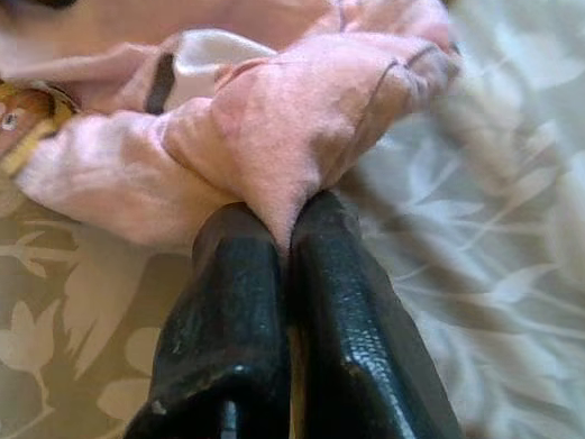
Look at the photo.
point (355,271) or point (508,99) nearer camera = point (355,271)
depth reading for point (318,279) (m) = 0.065
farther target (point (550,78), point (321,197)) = point (550,78)
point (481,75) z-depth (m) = 0.221
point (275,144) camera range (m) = 0.084
